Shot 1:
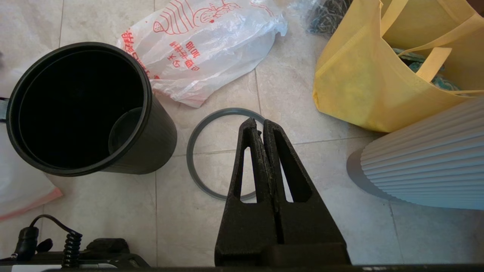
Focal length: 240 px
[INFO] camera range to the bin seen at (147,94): 438 mm
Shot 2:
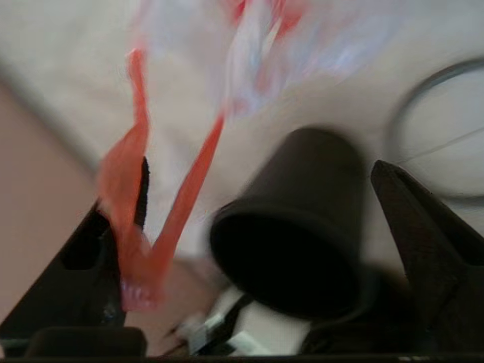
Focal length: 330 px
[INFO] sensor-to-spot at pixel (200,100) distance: 693 mm
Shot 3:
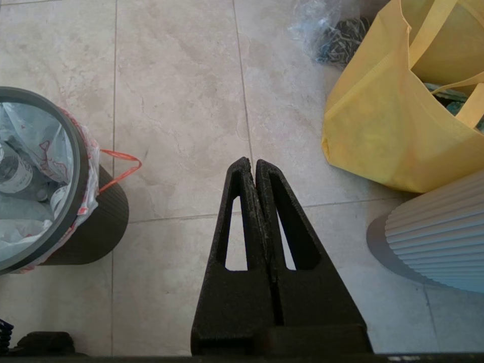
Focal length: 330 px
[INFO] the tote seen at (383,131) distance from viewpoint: 561 mm
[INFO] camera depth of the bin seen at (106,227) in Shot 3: 556 mm
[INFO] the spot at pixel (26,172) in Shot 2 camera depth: 829 mm
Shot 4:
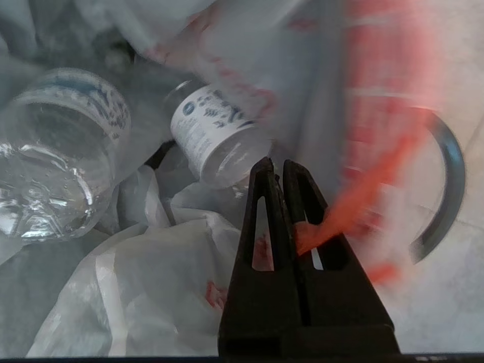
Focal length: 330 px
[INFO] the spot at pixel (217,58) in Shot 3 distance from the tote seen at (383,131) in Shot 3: 430 mm
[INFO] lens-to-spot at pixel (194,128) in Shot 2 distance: 743 mm
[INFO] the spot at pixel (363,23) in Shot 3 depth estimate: 722 mm
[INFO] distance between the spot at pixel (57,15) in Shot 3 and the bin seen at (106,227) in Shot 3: 620 mm
